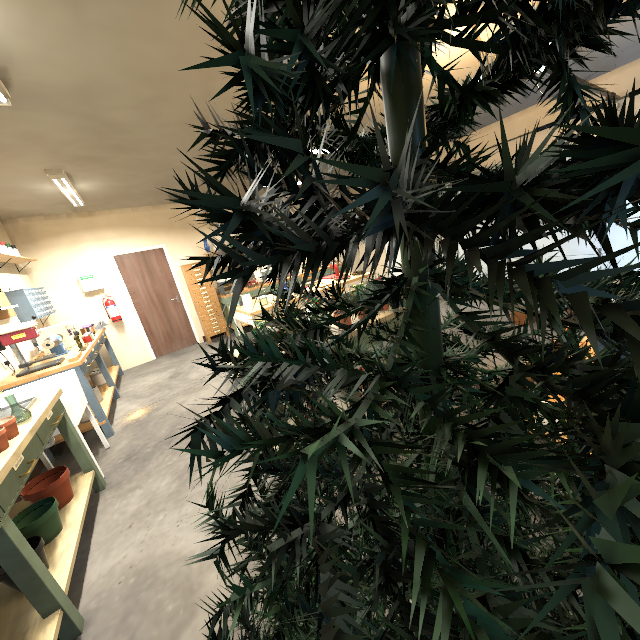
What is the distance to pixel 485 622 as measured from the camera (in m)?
0.10

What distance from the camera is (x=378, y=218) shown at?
0.332 ft

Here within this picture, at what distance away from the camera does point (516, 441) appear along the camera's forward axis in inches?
4.42

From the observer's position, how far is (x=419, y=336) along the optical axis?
268 mm

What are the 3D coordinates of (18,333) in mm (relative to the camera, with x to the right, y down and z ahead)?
(-2797, 125, 2442)

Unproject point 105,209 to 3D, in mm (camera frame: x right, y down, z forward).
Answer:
(-3597, -1853, 4413)

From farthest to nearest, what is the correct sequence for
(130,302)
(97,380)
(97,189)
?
(130,302)
(97,380)
(97,189)

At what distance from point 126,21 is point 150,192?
3202mm

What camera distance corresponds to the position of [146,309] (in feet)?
16.25

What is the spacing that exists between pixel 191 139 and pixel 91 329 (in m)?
3.22

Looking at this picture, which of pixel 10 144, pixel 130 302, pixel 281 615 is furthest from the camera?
pixel 130 302

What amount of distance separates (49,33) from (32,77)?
40.8cm

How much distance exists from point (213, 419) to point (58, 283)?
5.82 meters

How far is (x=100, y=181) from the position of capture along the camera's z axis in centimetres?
321.5

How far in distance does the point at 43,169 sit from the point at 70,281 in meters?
2.31

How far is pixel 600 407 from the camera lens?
12.0cm

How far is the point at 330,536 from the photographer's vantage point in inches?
6.71

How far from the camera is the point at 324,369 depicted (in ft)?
0.57

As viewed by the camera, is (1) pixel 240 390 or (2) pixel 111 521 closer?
(1) pixel 240 390

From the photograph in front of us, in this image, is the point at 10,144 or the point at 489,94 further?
the point at 10,144

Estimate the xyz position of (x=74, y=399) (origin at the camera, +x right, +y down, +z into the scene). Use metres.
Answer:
(-2.024, 0.655, 2.169)

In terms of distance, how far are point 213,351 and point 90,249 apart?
2.60m

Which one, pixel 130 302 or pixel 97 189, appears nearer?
pixel 97 189
